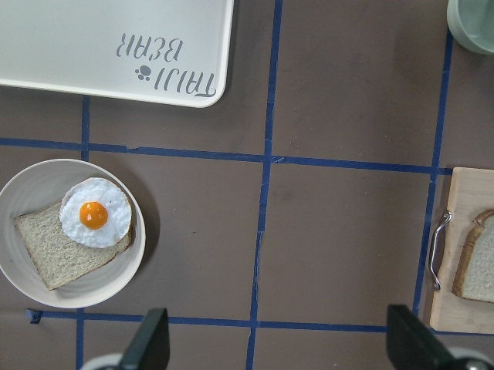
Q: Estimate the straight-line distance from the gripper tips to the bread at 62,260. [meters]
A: roughly 0.40 meters
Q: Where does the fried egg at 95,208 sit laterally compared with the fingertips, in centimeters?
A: left 21 centimeters
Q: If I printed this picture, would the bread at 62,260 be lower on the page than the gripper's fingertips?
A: no
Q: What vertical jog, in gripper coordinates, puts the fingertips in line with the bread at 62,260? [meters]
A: down 0.07 meters
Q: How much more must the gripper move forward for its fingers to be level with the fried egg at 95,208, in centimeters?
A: roughly 29 centimeters
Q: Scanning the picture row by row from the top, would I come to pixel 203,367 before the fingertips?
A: no
